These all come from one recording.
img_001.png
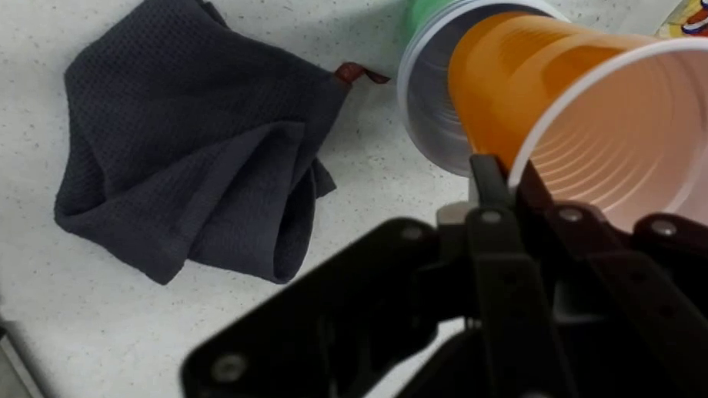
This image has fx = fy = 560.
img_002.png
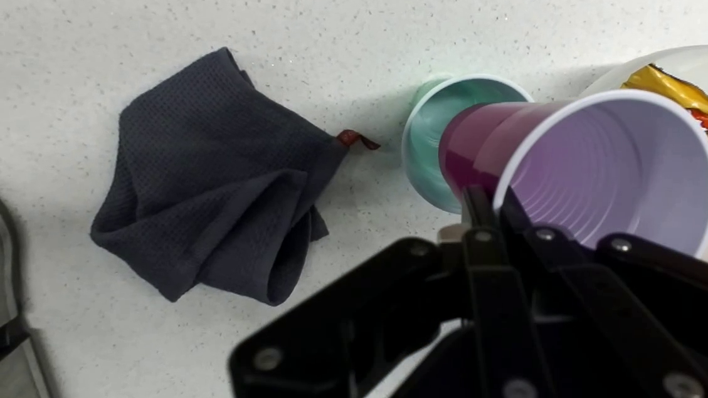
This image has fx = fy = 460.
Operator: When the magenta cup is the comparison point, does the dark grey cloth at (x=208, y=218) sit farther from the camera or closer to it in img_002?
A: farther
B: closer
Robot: A
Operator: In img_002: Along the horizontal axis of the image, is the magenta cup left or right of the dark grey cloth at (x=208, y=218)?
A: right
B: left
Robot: A
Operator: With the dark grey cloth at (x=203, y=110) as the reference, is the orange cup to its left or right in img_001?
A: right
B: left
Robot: A
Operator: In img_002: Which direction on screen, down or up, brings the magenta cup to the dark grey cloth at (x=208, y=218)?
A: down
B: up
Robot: A
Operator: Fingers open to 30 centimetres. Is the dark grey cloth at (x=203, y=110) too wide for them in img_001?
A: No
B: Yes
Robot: A
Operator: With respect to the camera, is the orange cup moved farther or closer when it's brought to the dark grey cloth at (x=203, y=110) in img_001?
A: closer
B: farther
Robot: B
